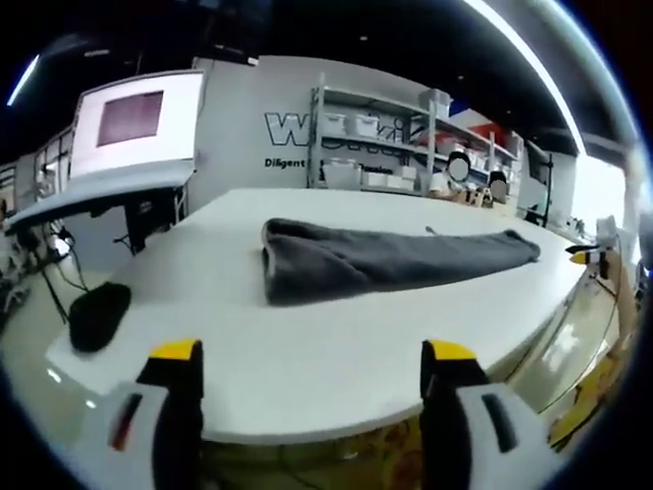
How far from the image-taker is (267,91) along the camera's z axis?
221.8cm

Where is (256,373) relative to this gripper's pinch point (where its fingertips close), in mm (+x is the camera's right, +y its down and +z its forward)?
(-43, 40, 2)

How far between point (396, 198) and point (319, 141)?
1343mm

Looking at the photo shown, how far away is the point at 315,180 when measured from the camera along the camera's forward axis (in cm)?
227.5

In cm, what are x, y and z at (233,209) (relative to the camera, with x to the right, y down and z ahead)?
(-27.1, -10.8, 61.8)

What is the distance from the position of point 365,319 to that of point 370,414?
0.10 metres

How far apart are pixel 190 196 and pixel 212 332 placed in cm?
287.0

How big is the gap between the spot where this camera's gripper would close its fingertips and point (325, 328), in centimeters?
6.0

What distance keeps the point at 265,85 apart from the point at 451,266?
299.8 centimetres

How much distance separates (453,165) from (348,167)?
1.00 m

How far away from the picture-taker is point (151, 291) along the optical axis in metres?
0.19

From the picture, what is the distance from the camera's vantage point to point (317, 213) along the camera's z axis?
0.60 meters

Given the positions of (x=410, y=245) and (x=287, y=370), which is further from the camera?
(x=410, y=245)

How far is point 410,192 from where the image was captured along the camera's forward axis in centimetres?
244.6

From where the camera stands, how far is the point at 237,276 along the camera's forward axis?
0.828 ft

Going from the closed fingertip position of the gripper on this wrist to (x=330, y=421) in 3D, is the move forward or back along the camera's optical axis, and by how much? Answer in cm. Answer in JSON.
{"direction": "back", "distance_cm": 2.9}

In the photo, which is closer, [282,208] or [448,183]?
[282,208]

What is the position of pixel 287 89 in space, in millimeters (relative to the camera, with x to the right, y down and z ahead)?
(-447, -2058, 2270)

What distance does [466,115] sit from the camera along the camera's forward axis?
2936 mm

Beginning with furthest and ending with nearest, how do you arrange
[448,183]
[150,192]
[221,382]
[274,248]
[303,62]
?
[303,62], [448,183], [274,248], [150,192], [221,382]

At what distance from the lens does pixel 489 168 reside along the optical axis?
2686mm

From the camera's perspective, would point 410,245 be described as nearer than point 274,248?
No

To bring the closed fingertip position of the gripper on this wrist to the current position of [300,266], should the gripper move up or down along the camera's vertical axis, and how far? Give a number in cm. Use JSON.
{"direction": "up", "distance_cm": 2.8}

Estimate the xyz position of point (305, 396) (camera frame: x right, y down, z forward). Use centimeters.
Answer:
(-1.0, 9.8, 11.3)

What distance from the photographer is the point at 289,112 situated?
2.40 metres

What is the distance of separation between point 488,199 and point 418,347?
1.80 m

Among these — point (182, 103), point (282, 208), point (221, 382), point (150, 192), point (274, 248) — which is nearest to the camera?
point (221, 382)
